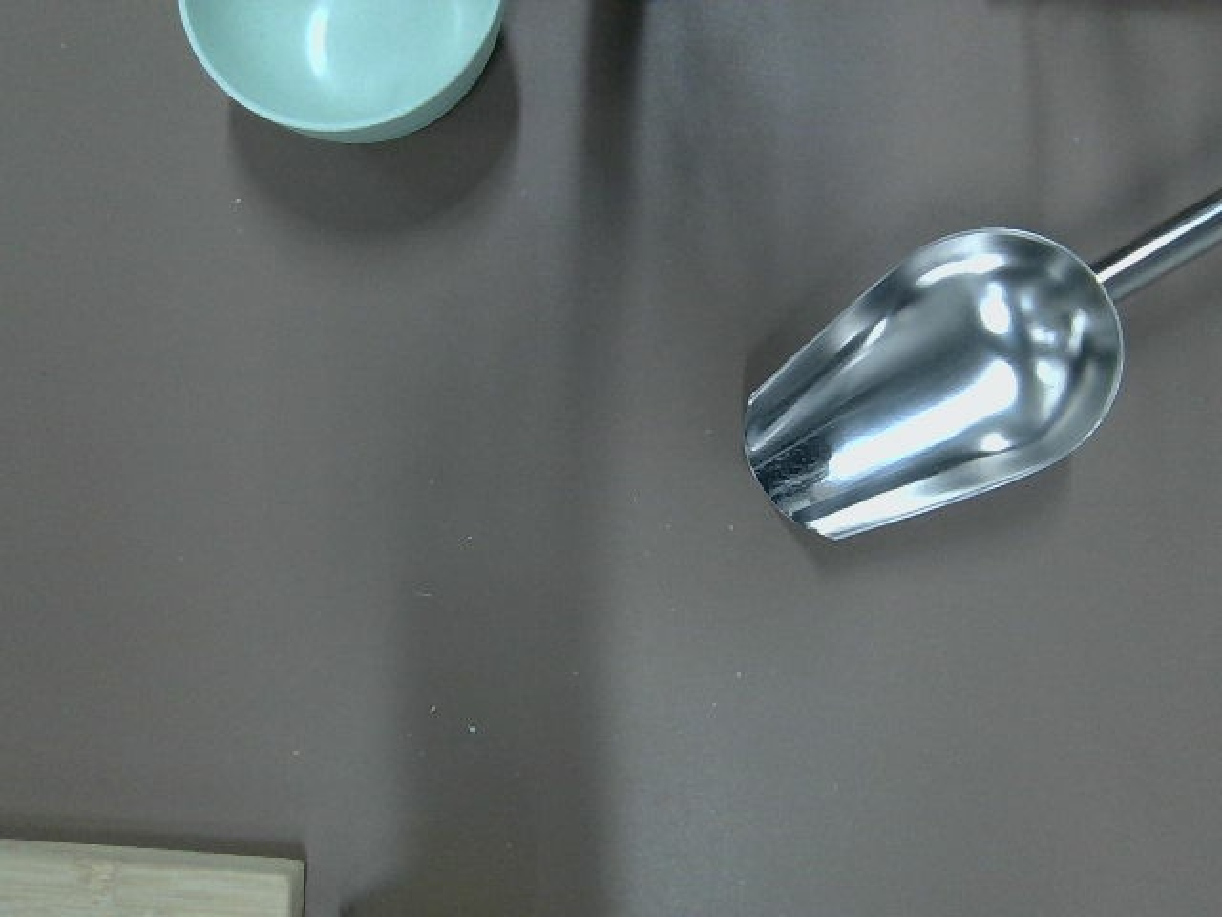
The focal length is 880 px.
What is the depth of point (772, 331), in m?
0.389
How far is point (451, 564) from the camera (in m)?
0.392
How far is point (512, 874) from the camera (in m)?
0.382
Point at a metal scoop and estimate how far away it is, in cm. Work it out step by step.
Position in the image: (934, 383)
Endpoints: (951, 236), (1037, 473)
Apparent size = sqrt((1037 - 951)^2 + (473 - 236)^2) = 252 px
Physical size: about 10.1 cm
Depth = focal length * physical size / apparent size = 880 * 10.1 / 252 = 35.3 cm
